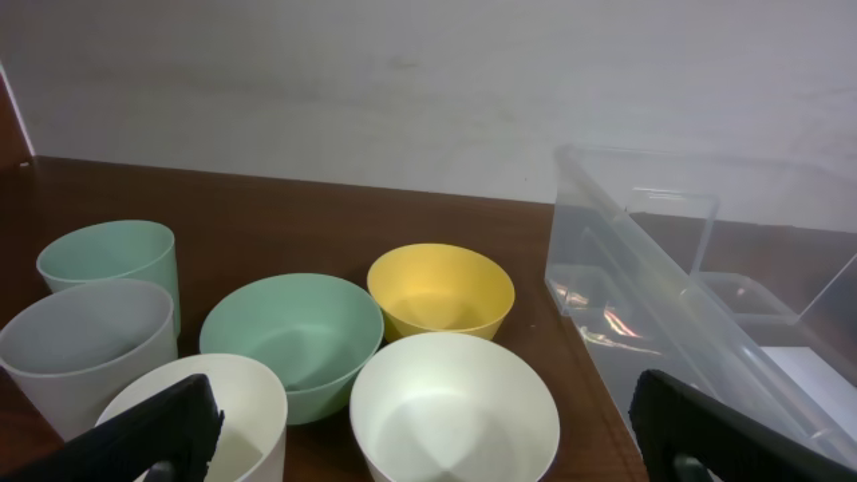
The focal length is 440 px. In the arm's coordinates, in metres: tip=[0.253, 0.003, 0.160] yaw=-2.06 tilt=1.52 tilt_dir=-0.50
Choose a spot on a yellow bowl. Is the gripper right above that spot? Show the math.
Yellow bowl: at (442, 289)
Where the gripper would land: below the picture
Gap right in the picture ≈ 0.029 m
Gap up in the picture ≈ 0.268 m
Picture right, in the arm's axes = (cos(yaw), sin(yaw)) = (cos(-2.06), sin(-2.06)) = (-0.470, -0.883)
Picture up, in the arm's axes = (-sin(yaw), cos(yaw)) = (0.883, -0.470)
Move = gap right · picture right + gap up · picture up = 0.029 · (-0.470, -0.883) + 0.268 · (0.883, -0.470) = (0.223, -0.152) m
Target = tip + move = (0.253, 0.003) + (0.223, -0.152) = (0.476, -0.149) m
Distance to move = √(0.223² + (-0.152)²) = 0.270 m
Lined up (within 0.02 m)? 0.270 ≥ 0.02, so no
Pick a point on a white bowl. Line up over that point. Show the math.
White bowl: at (457, 417)
Where the gripper would land: below the picture
Gap right in the picture ≈ 0.036 m
Gap up in the picture ≈ 0.129 m
Picture right, in the arm's axes = (cos(yaw), sin(yaw)) = (cos(-2.06), sin(-2.06)) = (-0.470, -0.883)
Picture up, in the arm's axes = (-sin(yaw), cos(yaw)) = (0.883, -0.470)
Move = gap right · picture right + gap up · picture up = 0.036 · (-0.470, -0.883) + 0.129 · (0.883, -0.470) = (0.097, -0.092) m
Target = tip + move = (0.253, 0.003) + (0.097, -0.092) = (0.350, -0.089) m
Distance to move = √(0.097² + (-0.092)²) = 0.134 m
Already lined up (within 0.02 m)? 0.134 ≥ 0.02, so no
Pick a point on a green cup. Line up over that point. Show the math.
Green cup: at (114, 249)
Where the gripper would land: below the picture
Gap right in the picture ≈ -0.216 m
Gap up in the picture ≈ 0.200 m
Picture right, in the arm's axes = (cos(yaw), sin(yaw)) = (cos(-2.06), sin(-2.06)) = (-0.470, -0.883)
Picture up, in the arm's axes = (-sin(yaw), cos(yaw)) = (0.883, -0.470)
Move = gap right · picture right + gap up · picture up = -0.216 · (-0.470, -0.883) + 0.200 · (0.883, -0.470) = (0.278, 0.097) m
Target = tip + move = (0.253, 0.003) + (0.278, 0.097) = (0.531, 0.100) m
Distance to move = √(0.278² + 0.097²) = 0.294 m
Already lined up (within 0.02 m)? 0.294 ≥ 0.02, so no
